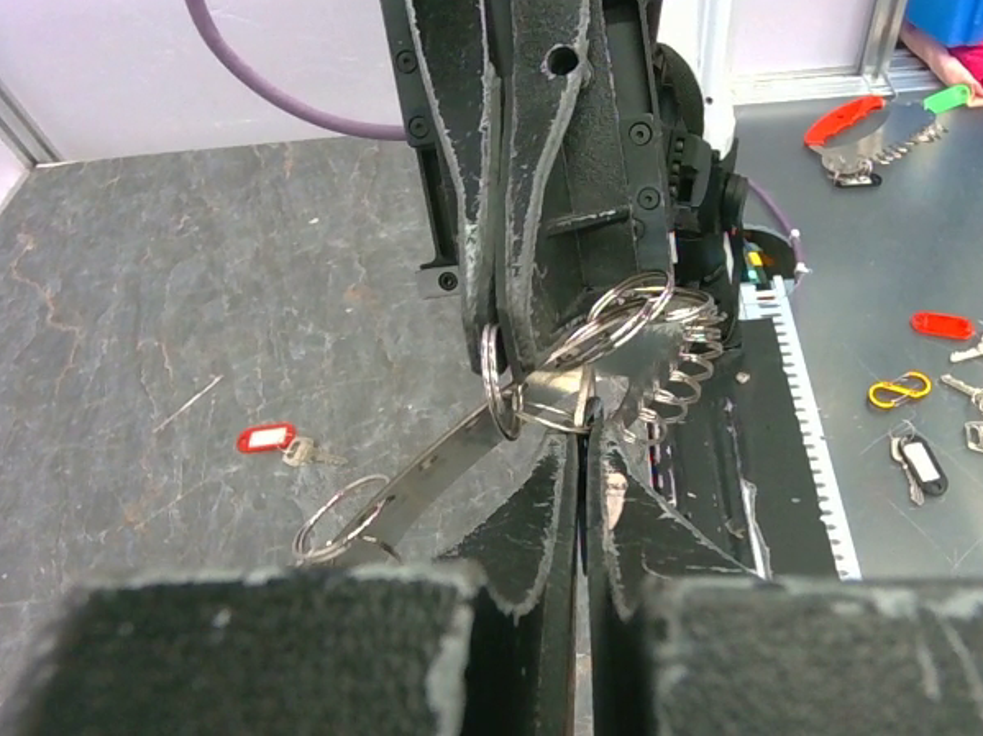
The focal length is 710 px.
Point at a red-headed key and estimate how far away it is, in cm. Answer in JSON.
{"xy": [936, 325], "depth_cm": 59.0}
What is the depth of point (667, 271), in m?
0.199
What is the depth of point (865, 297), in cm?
61.8
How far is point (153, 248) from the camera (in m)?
0.735
